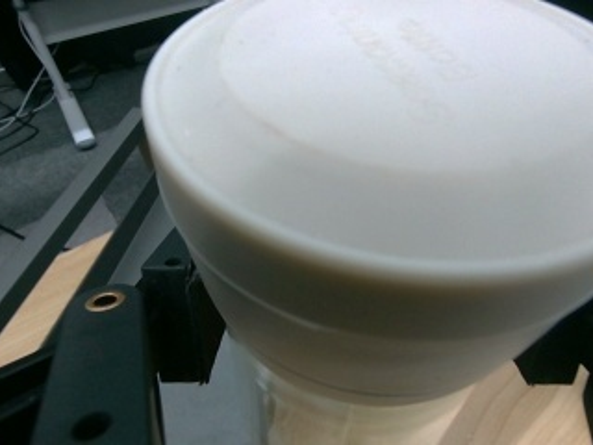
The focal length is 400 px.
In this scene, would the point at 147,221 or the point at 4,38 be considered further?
the point at 4,38

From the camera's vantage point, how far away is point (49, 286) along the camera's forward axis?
37.6cm

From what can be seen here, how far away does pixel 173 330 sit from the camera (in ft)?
0.268

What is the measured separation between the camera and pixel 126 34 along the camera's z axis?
1925 mm

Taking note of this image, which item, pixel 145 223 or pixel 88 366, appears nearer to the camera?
pixel 88 366

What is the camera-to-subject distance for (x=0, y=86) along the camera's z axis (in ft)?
6.240

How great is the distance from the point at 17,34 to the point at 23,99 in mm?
268

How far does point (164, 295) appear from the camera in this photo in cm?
8.1

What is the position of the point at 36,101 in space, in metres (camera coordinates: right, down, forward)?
(-1.175, -0.550, 1.878)

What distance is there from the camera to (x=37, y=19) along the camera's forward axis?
5.491 feet

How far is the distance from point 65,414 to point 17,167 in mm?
1874

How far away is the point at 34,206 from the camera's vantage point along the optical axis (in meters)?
1.453

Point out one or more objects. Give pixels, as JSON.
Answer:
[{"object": "lidded jar", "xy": [408, 186]}]

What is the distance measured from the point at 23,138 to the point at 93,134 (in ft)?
1.004

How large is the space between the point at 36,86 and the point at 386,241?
226.9 centimetres

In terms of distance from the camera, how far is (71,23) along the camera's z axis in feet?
5.665

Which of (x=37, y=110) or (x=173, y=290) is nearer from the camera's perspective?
(x=173, y=290)

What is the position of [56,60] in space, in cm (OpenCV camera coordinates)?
(-110.0, -74.7, 190.4)
